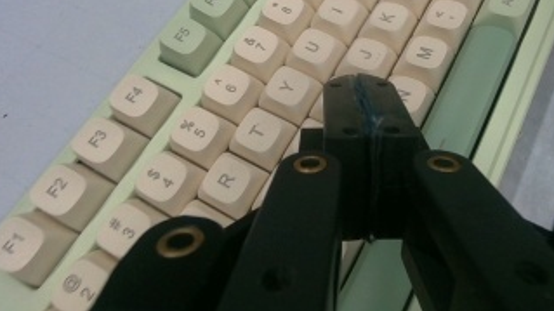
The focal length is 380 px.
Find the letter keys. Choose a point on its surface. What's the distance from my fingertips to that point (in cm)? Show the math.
Where the fingertips would meet: pixel (352, 116), depth ≈ 10.8 cm
Letter keys: pixel (306, 54), depth ≈ 13.7 cm
Ahead = object depth − fingertip depth = 13.7 − 10.8 = 2.9 cm
Right of the fingertips ≈ -1.5 cm
Down from the fingertips ≈ -2.4 cm
Straight-line distance = √(ahead² + right² + down²) = √(2.9² + (-1.5)² + (-2.4)²) = 4.1 cm
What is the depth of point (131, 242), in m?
0.11
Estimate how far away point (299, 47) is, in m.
0.14
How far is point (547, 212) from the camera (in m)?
0.13
